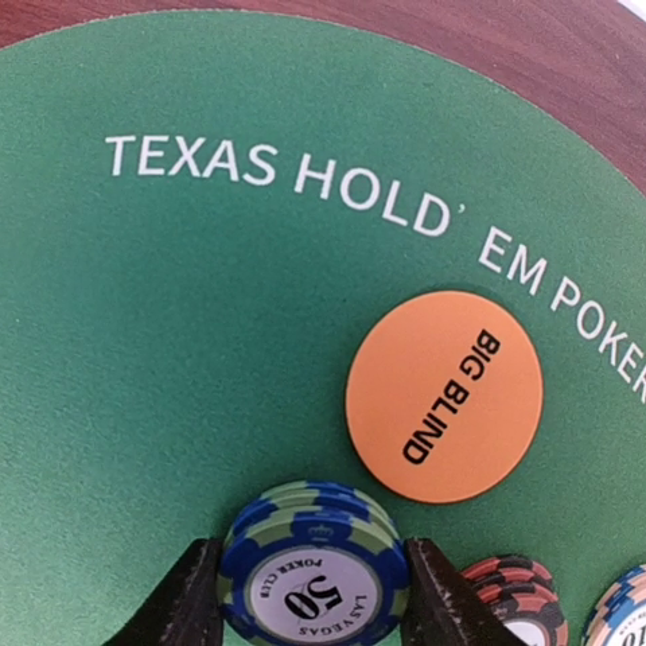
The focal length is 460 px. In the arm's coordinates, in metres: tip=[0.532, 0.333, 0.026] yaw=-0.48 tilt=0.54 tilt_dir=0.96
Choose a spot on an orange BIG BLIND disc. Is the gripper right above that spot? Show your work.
Orange BIG BLIND disc: pixel (443, 384)
Spot straight below the gripper: (312, 564)
Offset right in the picture ≈ 0.030 m
Offset up in the picture ≈ 0.039 m
Picture right, in the arm's axes = (cos(yaw), sin(yaw)) = (cos(-0.48), sin(-0.48)) = (0.887, -0.462)
Picture up, in the arm's axes = (-sin(yaw), cos(yaw)) = (0.462, 0.887)
Move = offset right × picture right + offset up × picture up = 0.030 × (0.887, -0.462) + 0.039 × (0.462, 0.887) = (0.045, 0.021) m
Target = tip + move = (0.532, 0.333) + (0.045, 0.021) = (0.577, 0.354) m
Distance to move = √(0.045² + 0.021²) = 0.050 m
Lined up (within 0.02 m)? 0.050 ≥ 0.02, so no
